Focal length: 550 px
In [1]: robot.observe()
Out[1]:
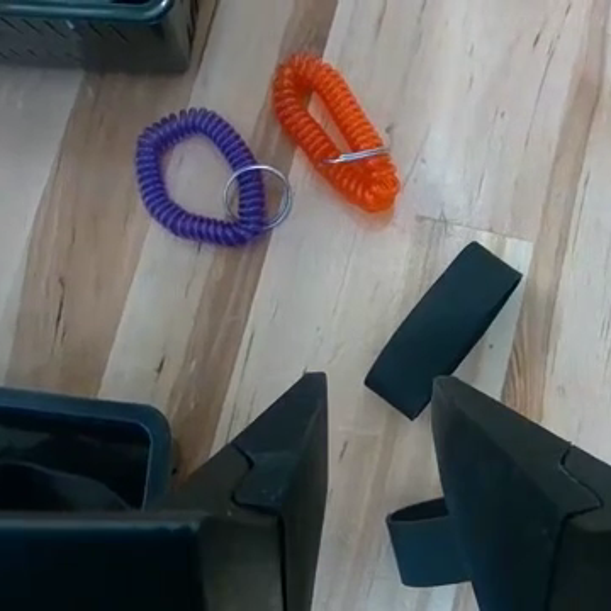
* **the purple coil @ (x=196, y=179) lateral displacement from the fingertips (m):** left by 0.057
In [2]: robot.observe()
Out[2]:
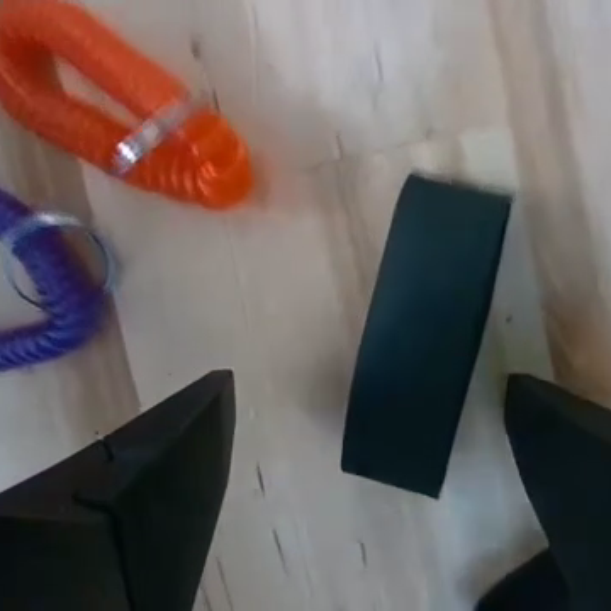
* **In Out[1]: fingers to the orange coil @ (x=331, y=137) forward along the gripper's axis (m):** 0.106
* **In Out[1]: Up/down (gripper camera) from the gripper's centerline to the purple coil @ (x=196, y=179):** up
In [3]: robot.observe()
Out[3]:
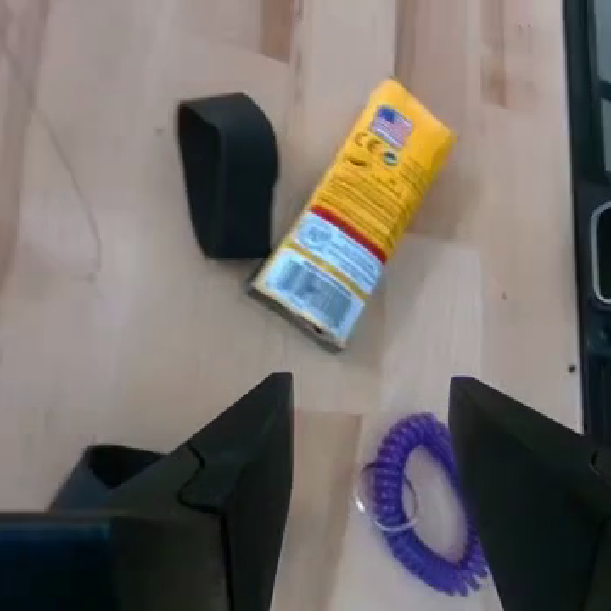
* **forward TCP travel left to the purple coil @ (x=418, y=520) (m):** 0.056
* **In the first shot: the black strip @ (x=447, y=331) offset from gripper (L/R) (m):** right by 0.028
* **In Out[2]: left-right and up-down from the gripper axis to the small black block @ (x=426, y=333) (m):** right by 0.009 and up by 0.017
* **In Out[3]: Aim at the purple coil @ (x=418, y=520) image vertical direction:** down
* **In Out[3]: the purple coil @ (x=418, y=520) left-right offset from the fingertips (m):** right by 0.024
